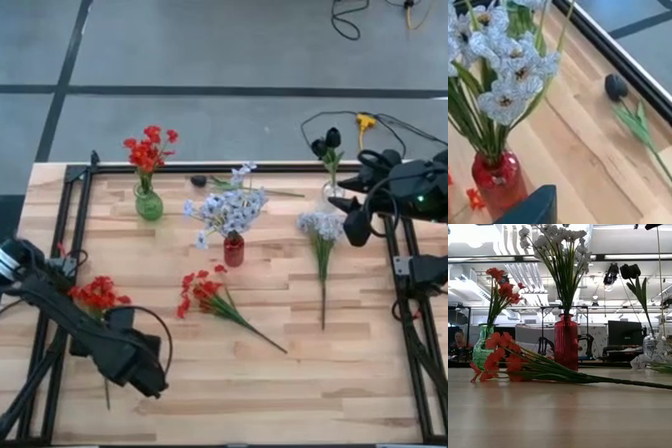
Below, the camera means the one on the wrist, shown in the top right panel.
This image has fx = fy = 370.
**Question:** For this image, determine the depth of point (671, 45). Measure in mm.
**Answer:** 1930 mm

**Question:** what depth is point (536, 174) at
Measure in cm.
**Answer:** 51.6 cm

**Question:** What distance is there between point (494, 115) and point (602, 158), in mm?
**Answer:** 286 mm

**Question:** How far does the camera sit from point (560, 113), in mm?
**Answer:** 584 mm

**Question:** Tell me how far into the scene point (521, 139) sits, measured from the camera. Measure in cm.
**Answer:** 55.5 cm

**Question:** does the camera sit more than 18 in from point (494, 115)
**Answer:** No

